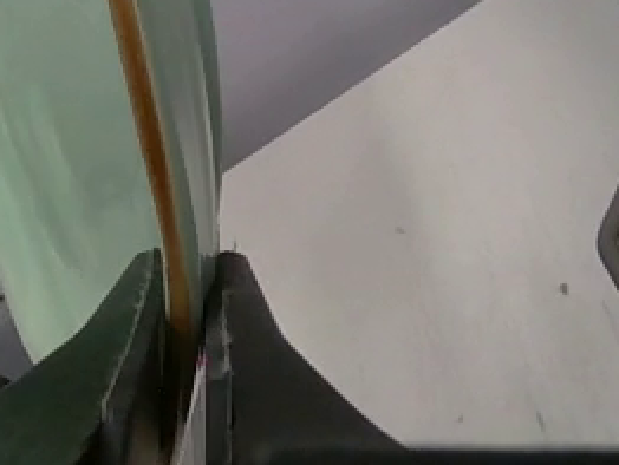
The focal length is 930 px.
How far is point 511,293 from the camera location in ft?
1.574

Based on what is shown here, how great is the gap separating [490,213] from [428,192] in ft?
0.170

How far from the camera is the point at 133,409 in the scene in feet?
0.276

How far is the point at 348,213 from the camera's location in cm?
59.5

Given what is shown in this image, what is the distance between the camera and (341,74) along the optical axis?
0.709m

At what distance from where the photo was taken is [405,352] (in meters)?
0.500

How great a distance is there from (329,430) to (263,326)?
0.101 feet

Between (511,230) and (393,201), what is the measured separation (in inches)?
3.69

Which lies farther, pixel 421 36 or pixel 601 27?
pixel 421 36

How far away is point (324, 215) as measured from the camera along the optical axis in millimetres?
609

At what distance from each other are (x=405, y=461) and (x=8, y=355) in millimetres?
782

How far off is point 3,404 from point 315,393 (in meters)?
0.029

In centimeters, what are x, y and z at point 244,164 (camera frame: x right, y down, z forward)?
(-5.0, -5.3, 70.5)

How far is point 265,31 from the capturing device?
2.217 feet

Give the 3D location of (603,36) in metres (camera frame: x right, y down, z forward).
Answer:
(0.170, -0.114, 0.544)

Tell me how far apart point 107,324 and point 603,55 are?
48.1cm

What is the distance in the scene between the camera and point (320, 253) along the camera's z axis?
592 millimetres

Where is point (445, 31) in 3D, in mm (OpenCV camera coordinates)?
(94, -140, 644)

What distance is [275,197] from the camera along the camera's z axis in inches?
25.80
